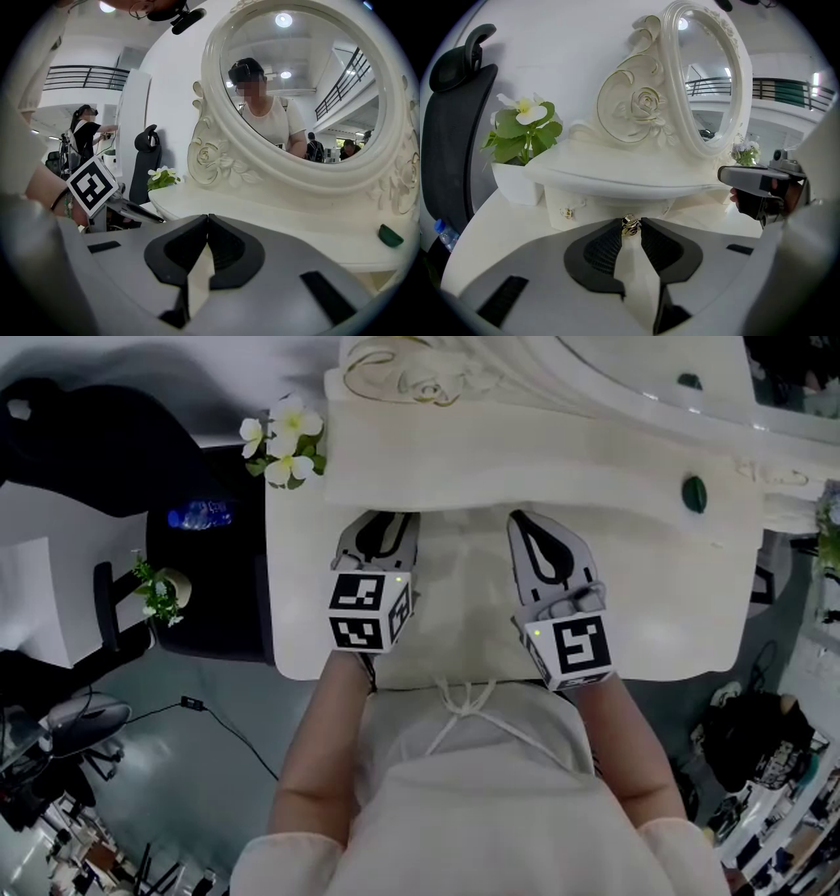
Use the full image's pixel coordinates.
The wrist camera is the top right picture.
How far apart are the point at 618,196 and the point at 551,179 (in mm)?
47

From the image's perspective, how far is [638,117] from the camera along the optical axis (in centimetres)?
16.9

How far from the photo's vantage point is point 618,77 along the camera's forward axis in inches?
5.25

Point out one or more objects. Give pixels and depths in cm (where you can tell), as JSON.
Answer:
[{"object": "oval mirror", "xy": [708, 79]}, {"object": "small gold knob", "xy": [630, 225], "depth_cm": 10.1}]

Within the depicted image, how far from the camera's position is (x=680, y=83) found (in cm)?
16.0

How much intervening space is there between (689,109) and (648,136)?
0.410 ft

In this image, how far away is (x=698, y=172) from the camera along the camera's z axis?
31.8 cm

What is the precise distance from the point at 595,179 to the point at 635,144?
15.0 cm

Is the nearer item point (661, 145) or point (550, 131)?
point (550, 131)

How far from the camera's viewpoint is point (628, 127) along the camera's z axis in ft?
0.58

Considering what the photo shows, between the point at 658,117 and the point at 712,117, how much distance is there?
3688 millimetres

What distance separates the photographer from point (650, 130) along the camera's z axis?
19.7 centimetres

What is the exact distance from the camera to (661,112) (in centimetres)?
19.2

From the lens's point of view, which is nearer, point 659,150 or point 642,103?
point 642,103

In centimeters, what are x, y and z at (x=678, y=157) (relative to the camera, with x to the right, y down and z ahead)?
(13.9, -2.9, 26.4)

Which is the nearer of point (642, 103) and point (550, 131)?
point (550, 131)

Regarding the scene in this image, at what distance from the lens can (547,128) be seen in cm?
8.5

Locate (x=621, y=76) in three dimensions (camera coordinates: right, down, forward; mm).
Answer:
(-15, -158, 134)
